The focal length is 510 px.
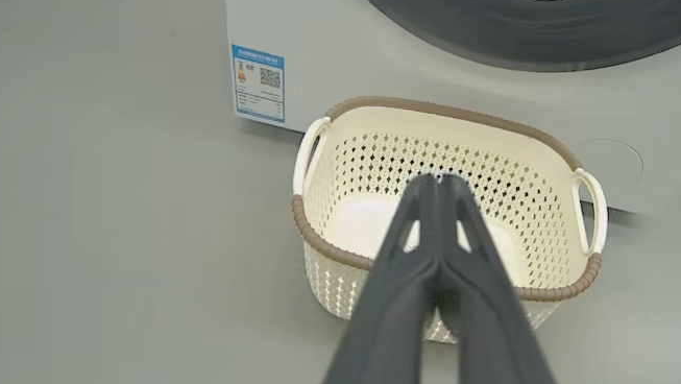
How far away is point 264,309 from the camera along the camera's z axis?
555mm

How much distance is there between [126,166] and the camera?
2.207 ft

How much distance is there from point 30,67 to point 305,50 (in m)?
0.441

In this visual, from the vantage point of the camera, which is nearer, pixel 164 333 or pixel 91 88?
pixel 164 333

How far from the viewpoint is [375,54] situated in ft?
1.839

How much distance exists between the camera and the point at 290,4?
0.546m

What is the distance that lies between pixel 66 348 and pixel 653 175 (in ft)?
2.105

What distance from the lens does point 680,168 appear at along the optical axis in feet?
1.809

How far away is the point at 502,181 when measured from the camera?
596 mm

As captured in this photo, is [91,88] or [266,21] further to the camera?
[91,88]

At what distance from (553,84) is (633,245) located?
0.263 metres

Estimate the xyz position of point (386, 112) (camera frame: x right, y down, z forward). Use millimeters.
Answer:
(51, -89, 572)

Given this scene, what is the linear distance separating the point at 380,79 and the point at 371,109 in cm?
4.2

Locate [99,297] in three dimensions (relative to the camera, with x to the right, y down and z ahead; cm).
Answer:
(-22.9, 9.9, 55.9)

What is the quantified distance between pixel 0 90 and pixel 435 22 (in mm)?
607

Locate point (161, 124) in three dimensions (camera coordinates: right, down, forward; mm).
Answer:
(-235, -92, 723)

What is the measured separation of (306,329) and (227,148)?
273 millimetres

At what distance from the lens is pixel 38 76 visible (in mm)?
771

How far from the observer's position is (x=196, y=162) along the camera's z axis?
68.3cm

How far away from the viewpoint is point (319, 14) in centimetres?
54.3

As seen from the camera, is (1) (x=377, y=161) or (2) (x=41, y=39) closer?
(1) (x=377, y=161)
